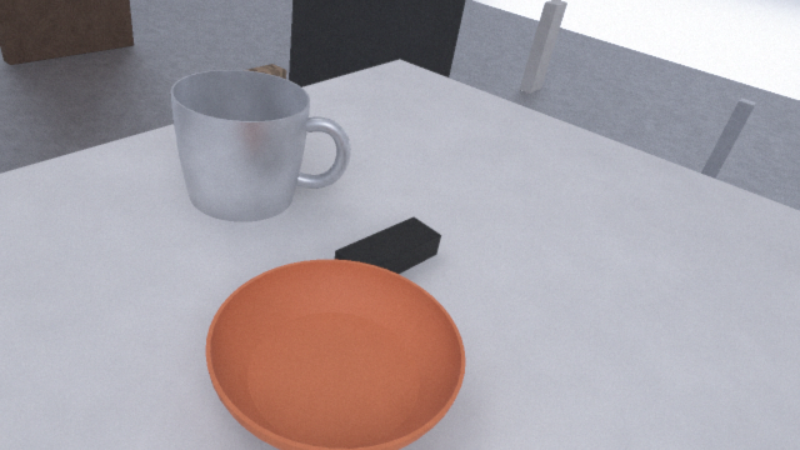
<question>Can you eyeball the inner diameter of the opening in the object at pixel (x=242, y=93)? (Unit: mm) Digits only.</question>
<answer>84</answer>
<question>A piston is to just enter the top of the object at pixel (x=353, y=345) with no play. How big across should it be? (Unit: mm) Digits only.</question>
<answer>115</answer>
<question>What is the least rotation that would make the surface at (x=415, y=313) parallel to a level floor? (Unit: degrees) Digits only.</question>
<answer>55</answer>
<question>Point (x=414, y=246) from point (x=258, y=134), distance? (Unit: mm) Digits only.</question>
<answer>118</answer>
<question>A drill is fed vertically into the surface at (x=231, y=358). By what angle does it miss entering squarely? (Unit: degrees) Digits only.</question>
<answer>45</answer>
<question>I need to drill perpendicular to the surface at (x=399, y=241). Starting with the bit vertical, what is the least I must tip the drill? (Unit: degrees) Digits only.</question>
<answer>0</answer>
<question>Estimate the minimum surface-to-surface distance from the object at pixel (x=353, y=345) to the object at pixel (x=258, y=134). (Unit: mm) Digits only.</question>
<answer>81</answer>
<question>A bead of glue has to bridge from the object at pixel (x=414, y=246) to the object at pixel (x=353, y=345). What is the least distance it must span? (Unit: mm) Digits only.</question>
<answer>12</answer>
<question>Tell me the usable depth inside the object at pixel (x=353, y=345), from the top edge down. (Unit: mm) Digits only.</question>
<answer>23</answer>
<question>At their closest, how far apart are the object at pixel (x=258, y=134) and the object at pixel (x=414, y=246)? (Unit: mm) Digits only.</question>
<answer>55</answer>
